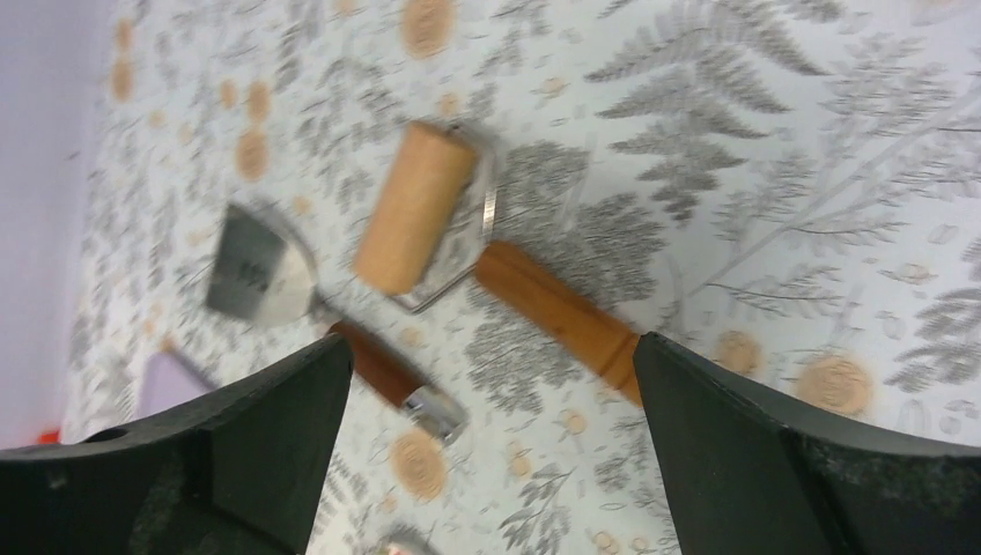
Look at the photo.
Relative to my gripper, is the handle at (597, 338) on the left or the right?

right

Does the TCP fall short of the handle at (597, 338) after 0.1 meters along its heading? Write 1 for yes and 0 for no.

0

